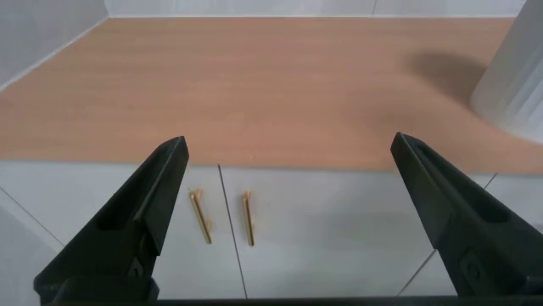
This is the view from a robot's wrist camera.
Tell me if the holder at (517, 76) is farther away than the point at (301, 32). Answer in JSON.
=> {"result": false}
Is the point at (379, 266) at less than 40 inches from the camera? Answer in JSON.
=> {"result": true}
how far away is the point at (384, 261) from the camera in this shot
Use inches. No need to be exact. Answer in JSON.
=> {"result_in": 25}
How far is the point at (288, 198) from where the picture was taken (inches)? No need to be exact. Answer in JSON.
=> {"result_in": 17}
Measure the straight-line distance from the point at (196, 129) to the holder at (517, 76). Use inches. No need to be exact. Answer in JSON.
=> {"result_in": 18}
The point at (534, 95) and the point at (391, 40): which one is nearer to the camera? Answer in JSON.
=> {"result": "point at (534, 95)"}
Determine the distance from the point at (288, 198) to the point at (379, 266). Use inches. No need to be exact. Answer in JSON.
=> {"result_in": 14}
